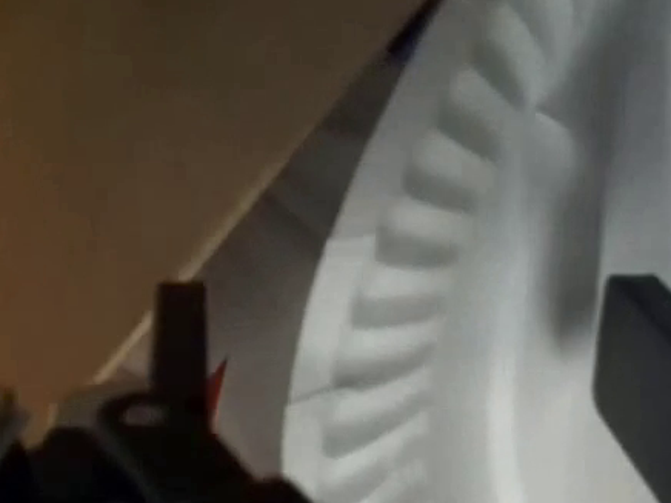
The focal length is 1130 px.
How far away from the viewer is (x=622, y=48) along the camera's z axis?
6.79 inches

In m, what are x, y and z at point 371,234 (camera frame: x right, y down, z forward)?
(0.004, -0.002, 0.141)

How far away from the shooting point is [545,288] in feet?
0.574

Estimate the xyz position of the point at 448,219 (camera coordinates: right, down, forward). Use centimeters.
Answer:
(1.5, -0.4, 15.3)

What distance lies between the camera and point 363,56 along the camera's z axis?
0.178 m

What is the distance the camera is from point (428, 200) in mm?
148

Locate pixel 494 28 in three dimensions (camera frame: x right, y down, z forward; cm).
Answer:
(2.0, -2.8, 14.5)

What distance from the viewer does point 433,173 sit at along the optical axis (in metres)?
0.147

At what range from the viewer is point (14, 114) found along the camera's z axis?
0.319m

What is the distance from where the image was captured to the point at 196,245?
0.193 metres

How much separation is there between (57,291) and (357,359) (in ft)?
0.345

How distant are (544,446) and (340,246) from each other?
6.0 cm

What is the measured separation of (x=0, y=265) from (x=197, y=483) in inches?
7.09

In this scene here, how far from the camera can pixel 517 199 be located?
164mm

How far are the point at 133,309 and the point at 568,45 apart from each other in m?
0.088

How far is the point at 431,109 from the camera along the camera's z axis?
0.143m

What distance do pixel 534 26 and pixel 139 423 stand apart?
0.245ft

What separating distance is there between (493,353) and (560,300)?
0.015m
